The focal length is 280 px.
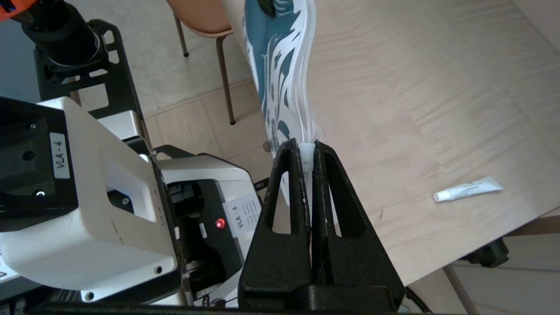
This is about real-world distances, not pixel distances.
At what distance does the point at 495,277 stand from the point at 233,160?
3.009 ft

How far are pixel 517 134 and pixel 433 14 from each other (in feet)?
0.622

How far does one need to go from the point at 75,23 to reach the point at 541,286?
3.460ft

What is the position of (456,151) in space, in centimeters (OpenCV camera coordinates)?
(19.5, -0.7, 30.6)

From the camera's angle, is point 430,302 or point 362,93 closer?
point 362,93

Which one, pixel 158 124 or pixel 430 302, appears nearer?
pixel 430 302

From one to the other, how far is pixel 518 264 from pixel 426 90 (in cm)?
58.0

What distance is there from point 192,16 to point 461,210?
77.5 centimetres

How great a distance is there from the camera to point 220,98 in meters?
1.223

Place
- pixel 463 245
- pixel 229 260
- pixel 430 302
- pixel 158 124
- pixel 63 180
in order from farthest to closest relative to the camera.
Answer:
pixel 158 124 → pixel 430 302 → pixel 229 260 → pixel 463 245 → pixel 63 180

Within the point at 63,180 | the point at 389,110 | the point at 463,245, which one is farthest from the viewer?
the point at 389,110

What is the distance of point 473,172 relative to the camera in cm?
29.8

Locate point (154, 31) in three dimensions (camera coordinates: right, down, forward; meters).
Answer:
(-0.620, -0.626, 1.378)

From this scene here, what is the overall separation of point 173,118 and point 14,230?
1.056 metres

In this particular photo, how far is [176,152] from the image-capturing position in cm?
88.1

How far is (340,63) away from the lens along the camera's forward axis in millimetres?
349

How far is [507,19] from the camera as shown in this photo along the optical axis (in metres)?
0.369

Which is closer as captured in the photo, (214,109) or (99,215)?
(99,215)

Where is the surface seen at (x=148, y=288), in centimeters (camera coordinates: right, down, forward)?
(-19.0, 19.0, 40.2)

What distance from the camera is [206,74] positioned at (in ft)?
4.167

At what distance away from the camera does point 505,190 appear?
0.290m

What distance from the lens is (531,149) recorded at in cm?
30.4

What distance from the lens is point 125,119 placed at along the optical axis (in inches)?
19.06
